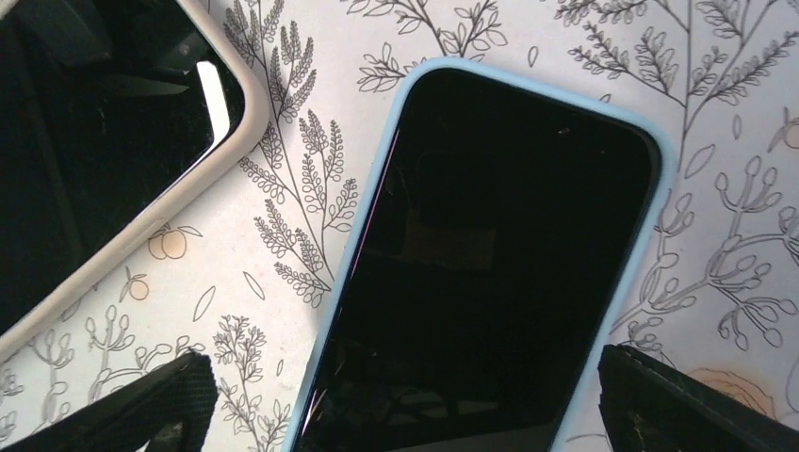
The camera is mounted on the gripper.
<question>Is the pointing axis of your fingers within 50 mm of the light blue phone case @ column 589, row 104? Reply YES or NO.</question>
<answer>NO</answer>
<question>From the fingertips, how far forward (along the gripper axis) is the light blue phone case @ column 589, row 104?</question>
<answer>48 mm</answer>
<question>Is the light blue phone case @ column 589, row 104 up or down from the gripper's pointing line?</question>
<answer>up</answer>
